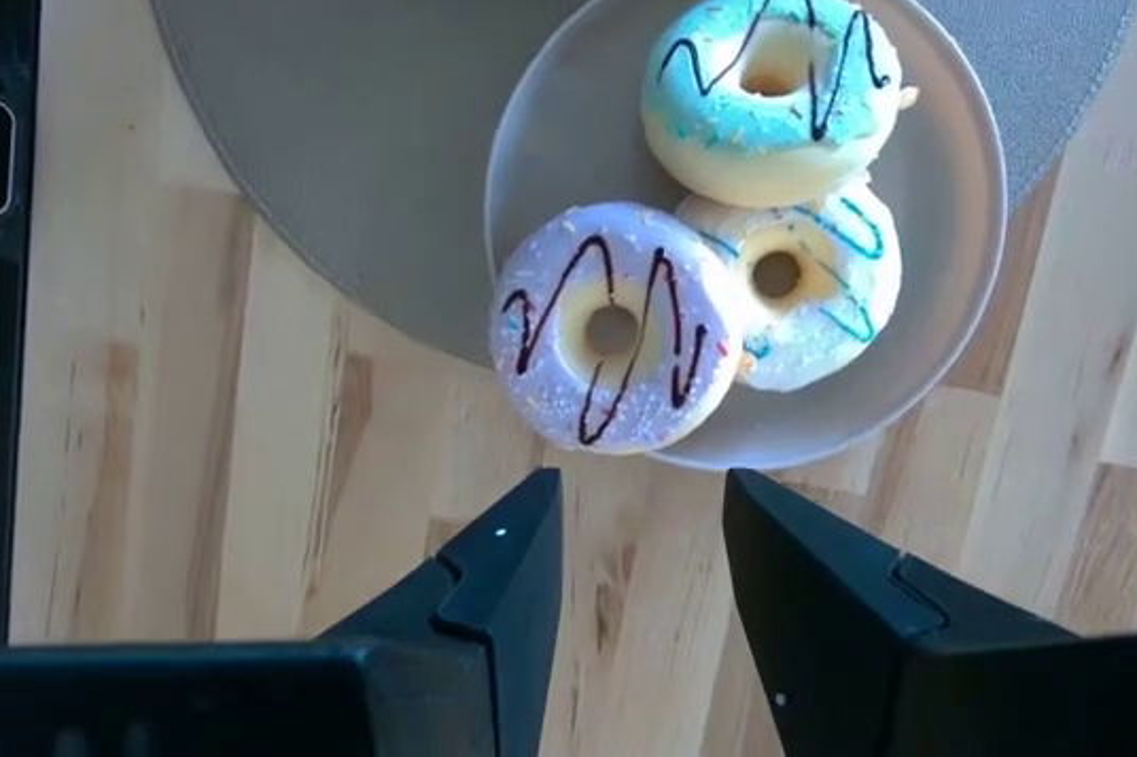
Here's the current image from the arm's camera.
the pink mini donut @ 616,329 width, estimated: 8.1 cm.
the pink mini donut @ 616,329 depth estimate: 22.7 cm.
